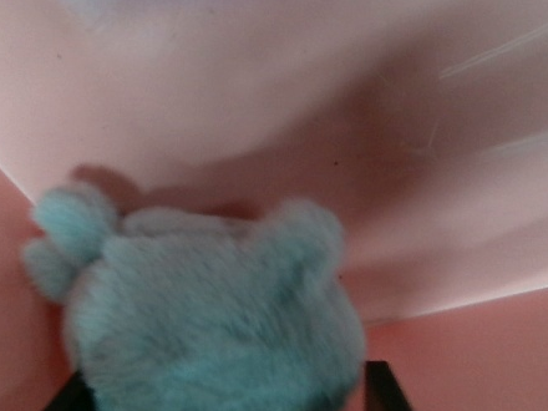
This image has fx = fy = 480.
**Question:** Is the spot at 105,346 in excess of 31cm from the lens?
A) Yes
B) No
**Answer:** B

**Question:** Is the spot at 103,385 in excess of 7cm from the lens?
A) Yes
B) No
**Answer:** A

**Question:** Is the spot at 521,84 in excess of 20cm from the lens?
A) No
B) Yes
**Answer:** A

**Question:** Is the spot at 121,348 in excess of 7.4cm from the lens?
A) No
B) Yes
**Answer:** B

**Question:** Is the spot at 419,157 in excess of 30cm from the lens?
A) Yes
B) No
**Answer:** B

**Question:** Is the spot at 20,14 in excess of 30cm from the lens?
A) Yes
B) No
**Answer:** B

